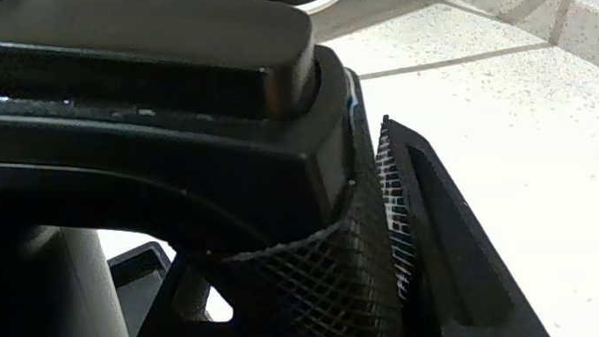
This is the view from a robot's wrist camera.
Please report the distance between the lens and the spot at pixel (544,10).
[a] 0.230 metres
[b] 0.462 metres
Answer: b
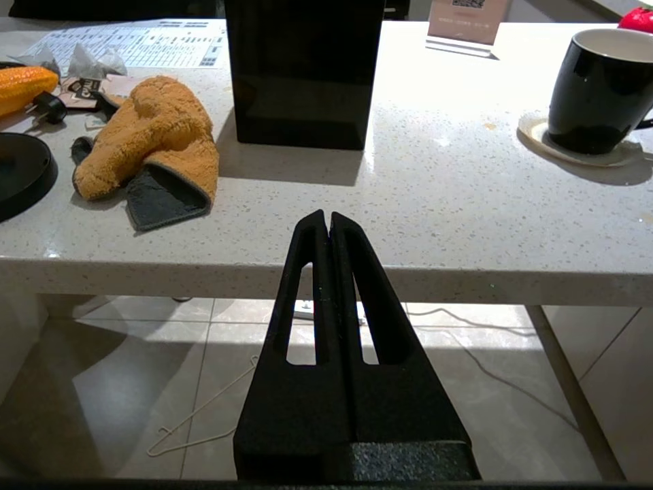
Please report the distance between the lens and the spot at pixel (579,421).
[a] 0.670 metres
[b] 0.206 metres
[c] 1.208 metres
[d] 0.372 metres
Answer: c
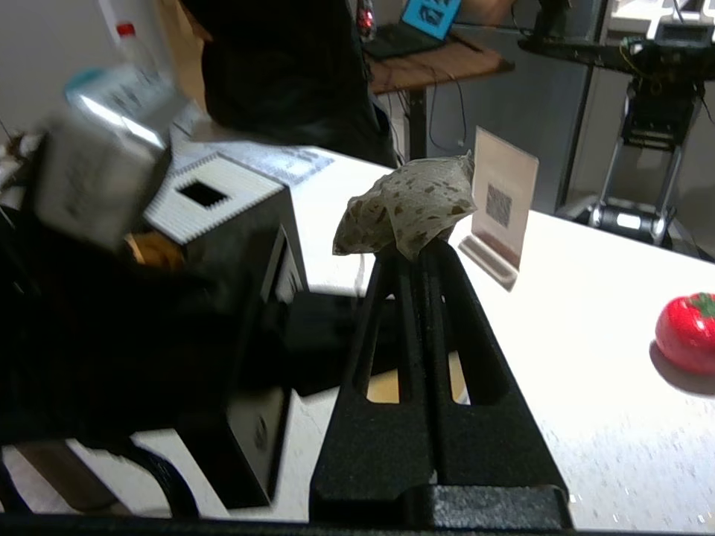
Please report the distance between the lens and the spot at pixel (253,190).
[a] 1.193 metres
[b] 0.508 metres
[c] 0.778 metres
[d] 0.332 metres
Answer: b
